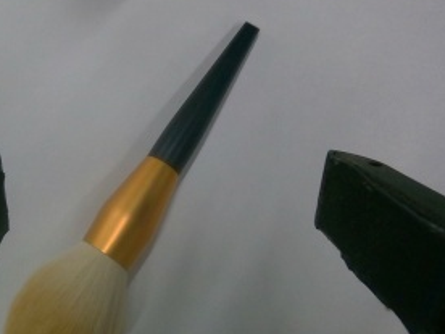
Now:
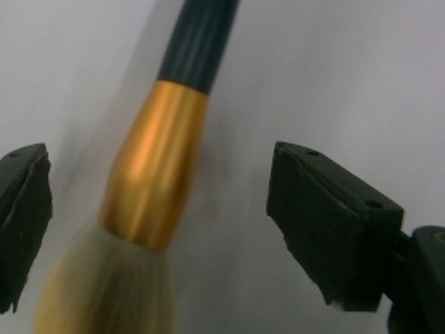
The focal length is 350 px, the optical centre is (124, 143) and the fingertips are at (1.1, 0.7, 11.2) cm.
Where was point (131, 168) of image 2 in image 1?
[117, 203]
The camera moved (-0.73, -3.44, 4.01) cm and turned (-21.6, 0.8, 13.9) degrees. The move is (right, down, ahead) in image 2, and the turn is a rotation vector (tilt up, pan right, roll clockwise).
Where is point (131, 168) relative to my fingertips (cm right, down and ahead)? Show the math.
Match in image 1: (117, 203)
Lens distortion: small
Without the rotation = (117, 203) rotated by (21.6, -0.8, -13.9) degrees = (111, 71)
Shift in y = 71 - 168 = -97 px
Pixels from centre = 71 - 143 = -72 px
Depth = (focal length * move down - pixels from centre * move ahead) / shift = (350 * (-3.44) - (-72) * 4.01) / (-97) = (-1204 - (-288.72)) / (-97) = -915.28 / (-97) = 9.4 cm
Right of the camera = (x - centre x) * depth / focal length = (131 - 124) * 9.4 / 350 = 0.2 cm
Down from the camera = (y - centre y) * depth / focal length = (168 - 143) * 9.4 / 350 = 0.7 cm
From the fingertips = (right, down, depth) - fingertips = (0.2, 0.7, 9.4) - (1.1, 0.7, 11.2) = (-0.9, 0.0, -1.8) cm
Would the fingertips close on that exact spot? yes
